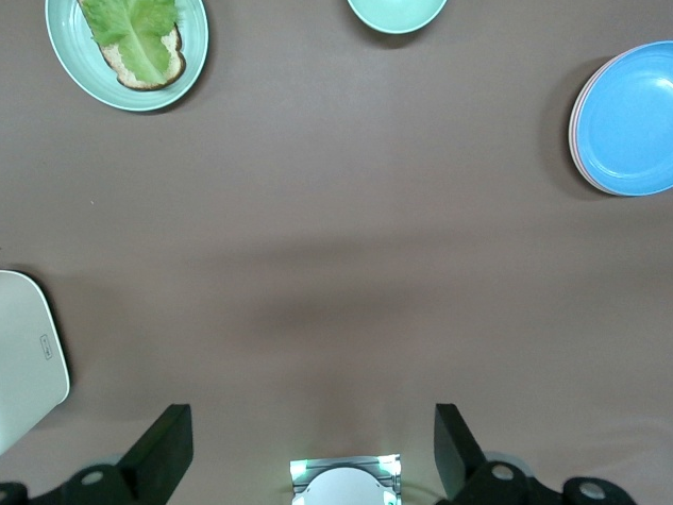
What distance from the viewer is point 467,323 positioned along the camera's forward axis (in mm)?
655

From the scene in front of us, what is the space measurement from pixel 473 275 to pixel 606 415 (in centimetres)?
36.4

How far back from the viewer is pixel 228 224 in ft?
2.00

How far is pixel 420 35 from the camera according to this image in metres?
0.55

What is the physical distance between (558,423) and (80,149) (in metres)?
0.88

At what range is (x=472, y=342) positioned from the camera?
2.178ft

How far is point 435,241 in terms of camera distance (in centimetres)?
62.0

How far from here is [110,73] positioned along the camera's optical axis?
1.792 ft

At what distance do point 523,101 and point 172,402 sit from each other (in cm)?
71.5

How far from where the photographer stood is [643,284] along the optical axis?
25.29 inches

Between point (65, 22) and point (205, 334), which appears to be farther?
point (205, 334)

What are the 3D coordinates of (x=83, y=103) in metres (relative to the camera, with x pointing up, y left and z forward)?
(0.203, 0.346, 0.564)

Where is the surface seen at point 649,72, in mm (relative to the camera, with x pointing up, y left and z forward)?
(243, -423, 553)

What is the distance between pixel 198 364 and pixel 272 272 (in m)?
0.20

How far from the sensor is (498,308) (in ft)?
2.13

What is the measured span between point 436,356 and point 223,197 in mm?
417

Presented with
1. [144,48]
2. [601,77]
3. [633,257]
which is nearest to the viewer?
[144,48]

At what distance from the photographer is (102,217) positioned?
0.60 m

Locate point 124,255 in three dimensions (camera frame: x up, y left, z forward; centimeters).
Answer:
(-0.5, 31.8, 61.9)

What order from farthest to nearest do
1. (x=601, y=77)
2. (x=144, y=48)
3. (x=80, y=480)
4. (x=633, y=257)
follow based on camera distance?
(x=633, y=257), (x=601, y=77), (x=144, y=48), (x=80, y=480)

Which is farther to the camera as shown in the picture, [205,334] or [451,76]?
[205,334]

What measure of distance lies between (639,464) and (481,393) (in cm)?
33.9

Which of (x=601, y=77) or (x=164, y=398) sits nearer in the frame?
(x=601, y=77)
